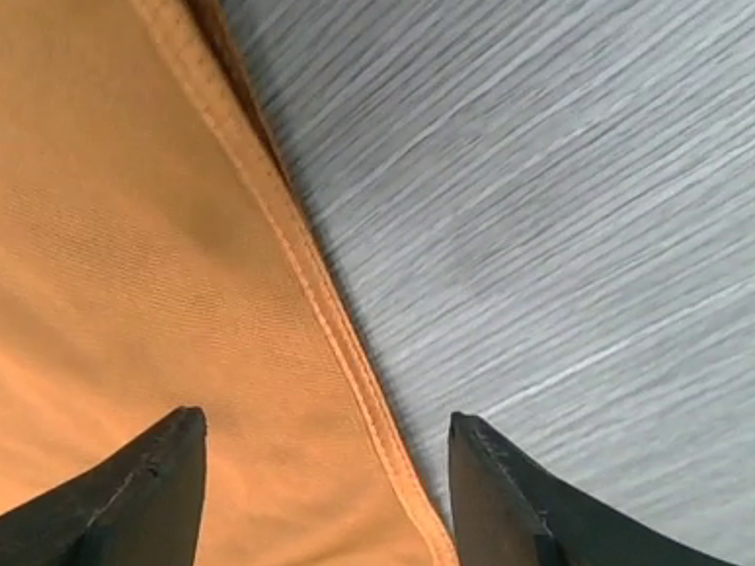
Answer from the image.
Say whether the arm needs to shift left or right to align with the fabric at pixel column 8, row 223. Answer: Left.
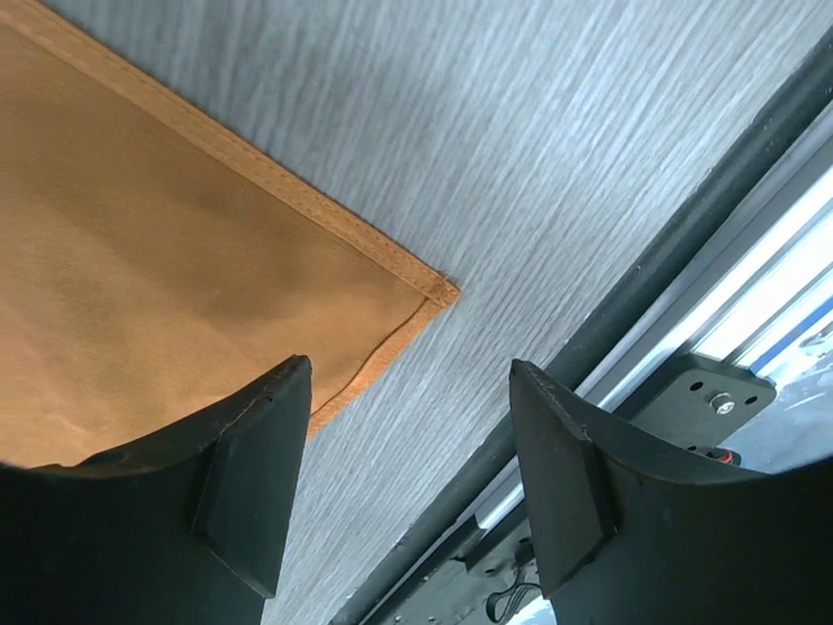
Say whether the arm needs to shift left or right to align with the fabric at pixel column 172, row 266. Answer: Left.
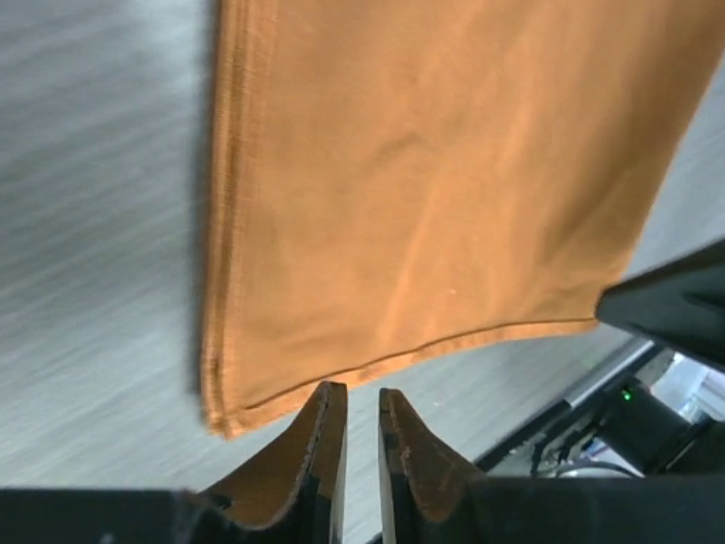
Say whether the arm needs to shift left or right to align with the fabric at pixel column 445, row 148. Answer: Right.
